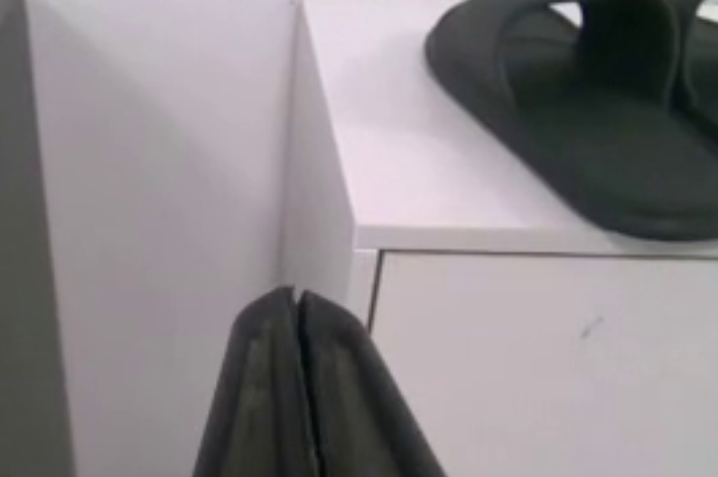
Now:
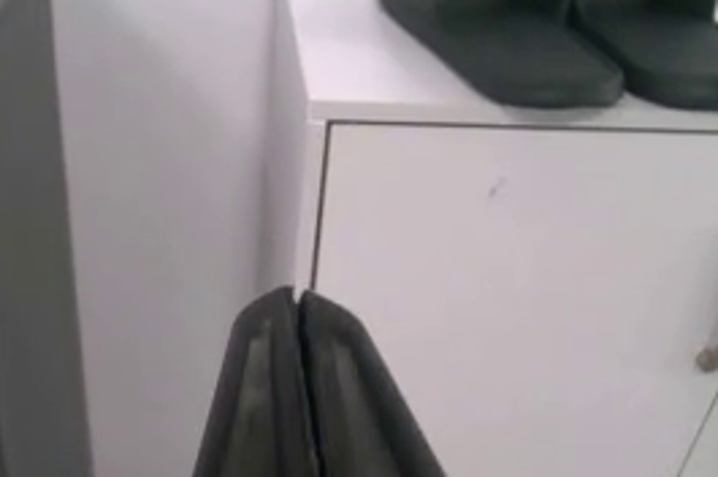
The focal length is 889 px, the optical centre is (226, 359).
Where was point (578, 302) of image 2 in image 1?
[681, 452]
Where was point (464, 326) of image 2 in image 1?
out of view
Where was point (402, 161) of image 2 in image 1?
[471, 296]
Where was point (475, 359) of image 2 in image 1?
out of view
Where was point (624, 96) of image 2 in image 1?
out of view
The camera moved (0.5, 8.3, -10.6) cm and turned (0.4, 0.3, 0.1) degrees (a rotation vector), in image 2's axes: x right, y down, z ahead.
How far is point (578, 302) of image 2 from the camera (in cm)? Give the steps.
In image 1: (681, 452)
Lens distortion: small
Without the rotation = (681, 452) rotated by (-0.4, -0.3, -0.1) degrees = (676, 457)
Shift in y = 457 - 302 = 155 px
Pixels from centre = 457 - 359 = 98 px
Depth = (focal length · move down - pixels from centre · move ahead) / shift = (889 · 8.3 - 98 · (-10.6)) / 155 = (7378.7 - (-1038.8)) / 155 = 8417.5 / 155 = 54.3 cm
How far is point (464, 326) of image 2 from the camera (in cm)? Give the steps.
In image 1: out of view, so can't triangulate
Depth ≈ 54.5 cm
